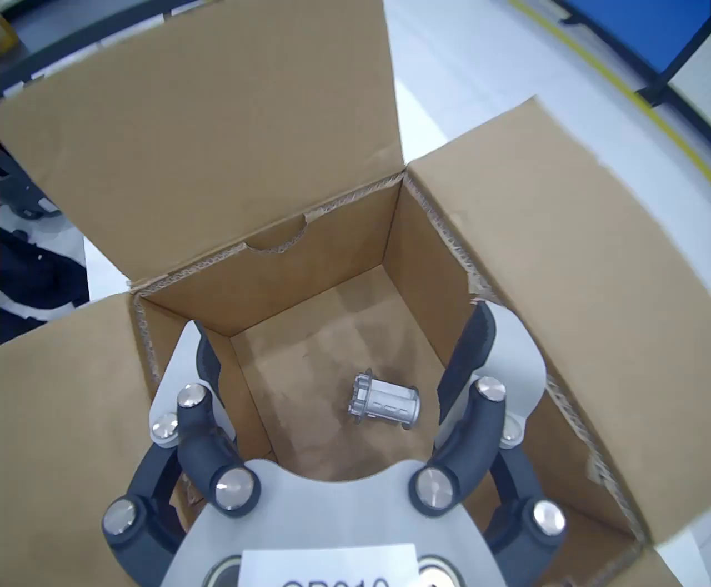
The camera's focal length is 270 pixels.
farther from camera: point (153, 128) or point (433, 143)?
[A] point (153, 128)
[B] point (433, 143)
B
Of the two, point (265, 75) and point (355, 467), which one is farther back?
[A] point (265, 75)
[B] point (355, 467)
B
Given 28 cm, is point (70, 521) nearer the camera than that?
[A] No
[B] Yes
B
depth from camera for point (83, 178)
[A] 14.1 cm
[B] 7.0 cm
A
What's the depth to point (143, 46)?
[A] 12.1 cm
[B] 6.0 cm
A
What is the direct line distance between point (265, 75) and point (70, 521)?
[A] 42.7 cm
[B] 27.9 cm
B
